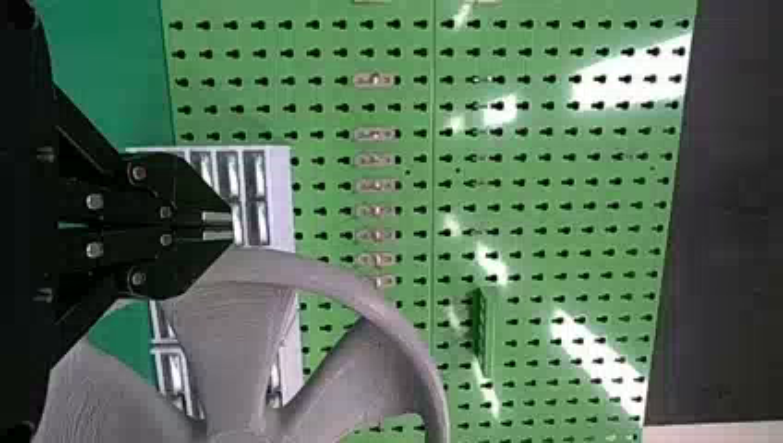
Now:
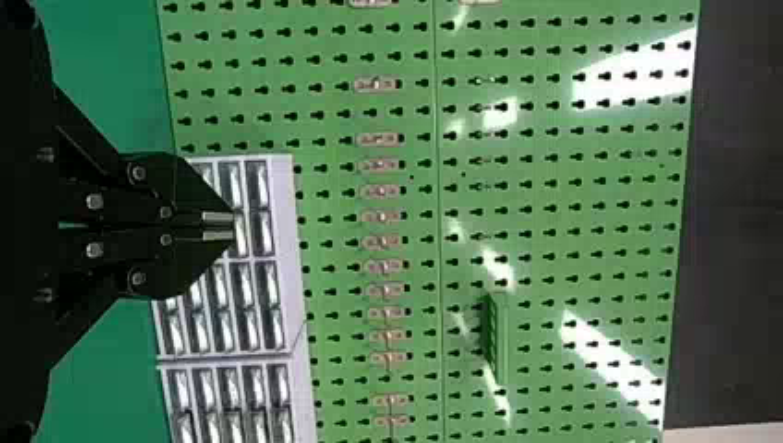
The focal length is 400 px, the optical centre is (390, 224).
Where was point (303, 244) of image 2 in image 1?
[298, 235]
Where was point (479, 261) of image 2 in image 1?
[470, 256]
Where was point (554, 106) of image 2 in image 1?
[550, 106]
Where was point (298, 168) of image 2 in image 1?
[295, 160]
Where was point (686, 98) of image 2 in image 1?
[678, 104]
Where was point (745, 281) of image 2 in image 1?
[728, 284]
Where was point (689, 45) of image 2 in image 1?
[684, 51]
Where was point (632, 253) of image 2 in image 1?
[620, 253]
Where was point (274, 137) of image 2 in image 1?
[273, 128]
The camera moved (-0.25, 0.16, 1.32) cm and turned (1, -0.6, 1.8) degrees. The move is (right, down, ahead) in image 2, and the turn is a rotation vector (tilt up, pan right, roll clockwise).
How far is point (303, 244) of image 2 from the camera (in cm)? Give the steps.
Same point in image 1: (298, 235)
Lens distortion: small
Corrected for the turn = (298, 235) rotated by (-1, 0.6, -1.8) degrees = (303, 245)
Shift in y = 245 − 244 = 1 px, too small to triangulate
Depth by eye ≈ 79.7 cm
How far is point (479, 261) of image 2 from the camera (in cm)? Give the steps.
Same point in image 1: (470, 256)
Lens distortion: small
Corrected for the turn = (470, 256) rotated by (-1, 0.6, -1.8) degrees = (476, 261)
Shift in x = 476 − 479 = -3 px, too small to triangulate
Depth by eye ≈ 82.9 cm
